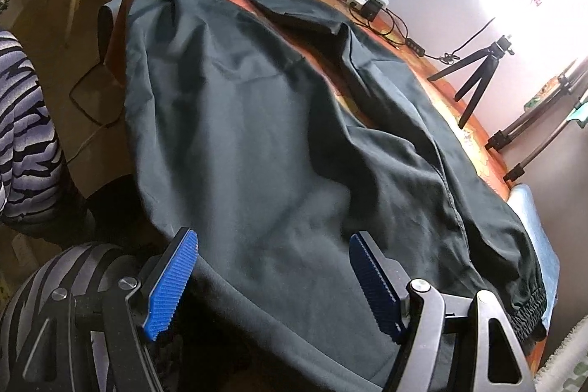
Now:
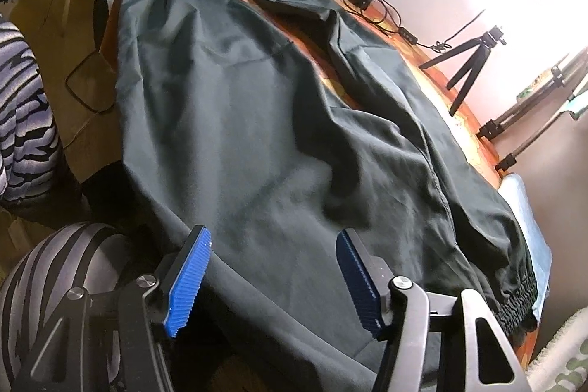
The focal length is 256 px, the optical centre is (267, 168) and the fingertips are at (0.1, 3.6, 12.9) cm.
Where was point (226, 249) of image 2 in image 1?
[244, 278]
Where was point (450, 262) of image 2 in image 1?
[464, 280]
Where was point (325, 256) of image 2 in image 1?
[344, 282]
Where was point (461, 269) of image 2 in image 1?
[474, 286]
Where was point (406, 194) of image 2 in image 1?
[422, 214]
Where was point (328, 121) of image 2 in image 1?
[345, 142]
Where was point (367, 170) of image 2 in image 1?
[385, 192]
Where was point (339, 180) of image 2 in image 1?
[357, 201]
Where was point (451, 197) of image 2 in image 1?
[465, 214]
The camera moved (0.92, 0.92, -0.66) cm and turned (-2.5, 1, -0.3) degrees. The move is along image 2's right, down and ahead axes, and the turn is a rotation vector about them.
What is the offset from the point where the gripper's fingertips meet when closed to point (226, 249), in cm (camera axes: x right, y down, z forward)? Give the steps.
In image 1: (244, 278)
Lens distortion: too large to triangulate
Depth ≈ 15.0 cm
Right of the camera ≈ -2.5 cm
Down from the camera ≈ 5.0 cm
From the fingertips = (right, down, depth) − fingertips = (-2.5, 5.0, 15.0) − (0.1, 3.6, 12.9) = (-2.6, 1.4, 2.1) cm
Between the fingers? no
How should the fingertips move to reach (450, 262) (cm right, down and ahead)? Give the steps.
In image 1: (464, 280)
Lens distortion: too large to triangulate
Depth ≈ 17.7 cm
Right of the camera ≈ 16.7 cm
Down from the camera ≈ 8.6 cm
From the fingertips = (right, down, depth) − fingertips = (16.7, 8.6, 17.7) − (0.1, 3.6, 12.9) = (16.6, 5.0, 4.8) cm
Between the fingers? no
